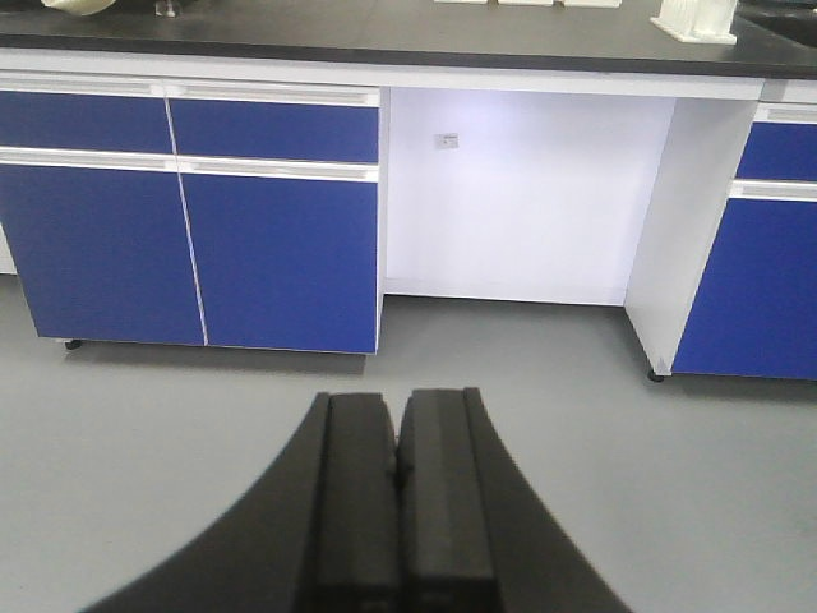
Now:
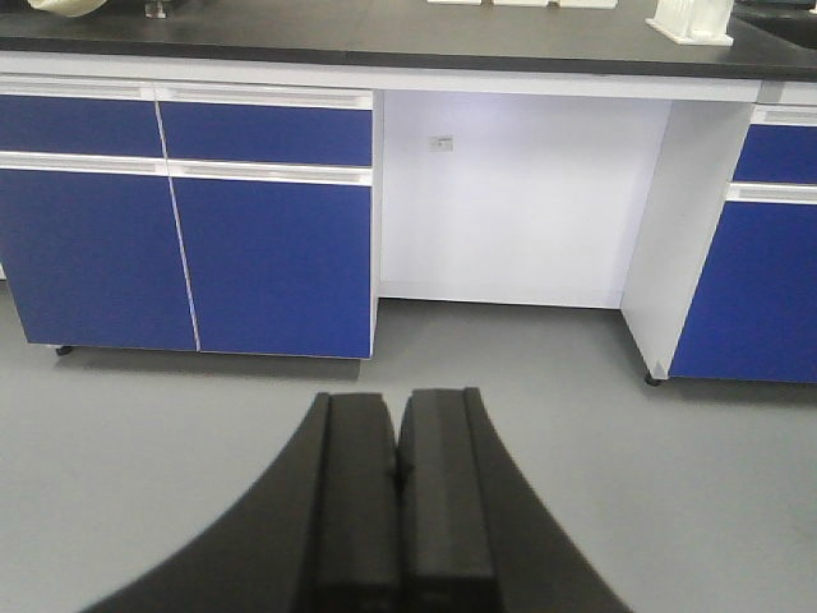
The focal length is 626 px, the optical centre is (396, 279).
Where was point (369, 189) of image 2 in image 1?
[375, 186]
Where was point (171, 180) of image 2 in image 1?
[181, 176]
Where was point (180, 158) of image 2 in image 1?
[190, 155]
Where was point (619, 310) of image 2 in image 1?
[623, 308]
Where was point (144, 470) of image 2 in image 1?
[153, 462]
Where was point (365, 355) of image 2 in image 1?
[370, 350]
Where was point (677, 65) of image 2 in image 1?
[681, 63]
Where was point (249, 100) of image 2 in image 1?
[258, 97]
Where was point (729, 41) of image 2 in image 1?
[733, 40]
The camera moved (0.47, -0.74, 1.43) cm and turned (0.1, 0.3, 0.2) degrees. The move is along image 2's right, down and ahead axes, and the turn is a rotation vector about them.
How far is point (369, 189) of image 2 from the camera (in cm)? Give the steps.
In image 1: (375, 186)
Lens distortion: small
Without the rotation = (375, 186) rotated by (-0.1, -0.3, -0.2) degrees = (371, 187)
Parallax in x = 371 - 369 = 2 px, too small to triangulate
Depth ≈ 119.6 cm
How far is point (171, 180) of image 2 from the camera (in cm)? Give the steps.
In image 1: (181, 176)
Lens distortion: small
Without the rotation = (181, 176) rotated by (-0.1, -0.3, -0.2) degrees = (177, 178)
Parallax in x = 177 - 171 = 6 px, too small to triangulate
Depth ≈ 120.4 cm
